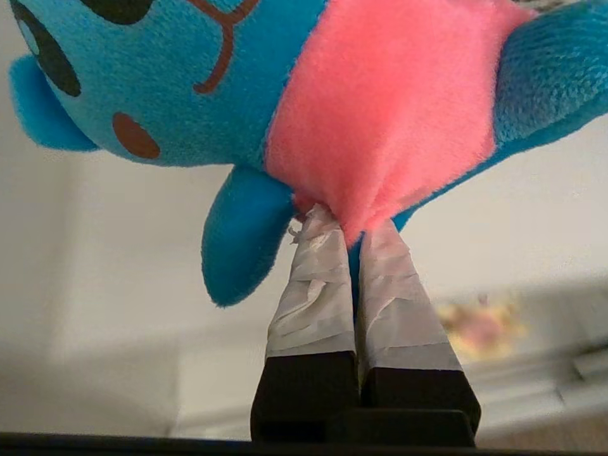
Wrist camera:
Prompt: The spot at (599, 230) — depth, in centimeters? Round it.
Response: 35 cm

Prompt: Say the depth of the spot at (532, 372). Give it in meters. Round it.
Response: 0.73 m

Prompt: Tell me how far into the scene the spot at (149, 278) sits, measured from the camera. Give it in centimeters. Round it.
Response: 29 cm

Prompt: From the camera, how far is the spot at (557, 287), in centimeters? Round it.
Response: 32 cm

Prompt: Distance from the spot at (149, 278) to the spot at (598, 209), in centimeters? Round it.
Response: 38 cm

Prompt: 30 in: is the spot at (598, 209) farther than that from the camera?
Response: nope

